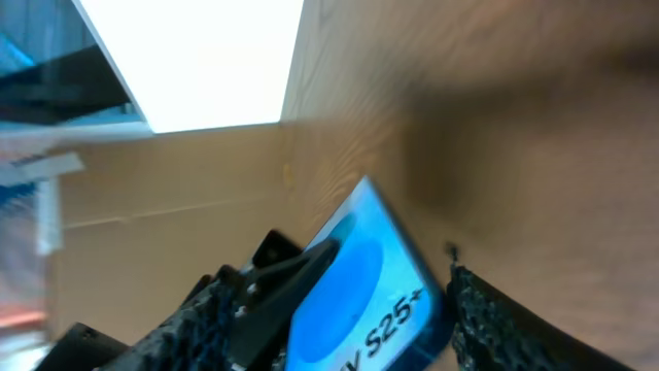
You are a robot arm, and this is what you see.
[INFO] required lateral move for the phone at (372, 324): Right.
